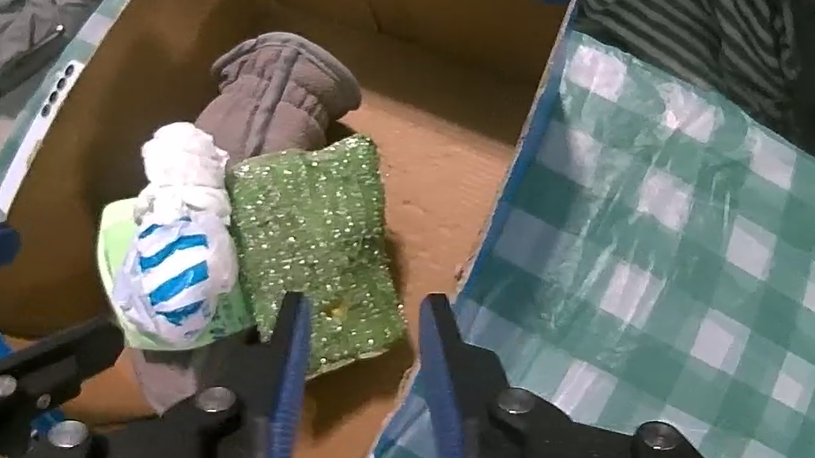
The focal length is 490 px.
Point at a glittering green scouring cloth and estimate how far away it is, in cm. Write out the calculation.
Pixel: (307, 212)
Endpoints: (296, 151), (339, 367)
Apparent size = √((339 - 296)² + (367 - 151)²) = 220 px
Actual size ≈ 10.2 cm
Depth = focal length × actual size / apparent size = 490 × 10.2 / 220 = 22.7 cm
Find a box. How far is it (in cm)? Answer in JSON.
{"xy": [448, 31], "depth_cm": 27.2}
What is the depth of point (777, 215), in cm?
21.8
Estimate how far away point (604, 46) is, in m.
0.280
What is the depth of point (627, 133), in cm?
26.0
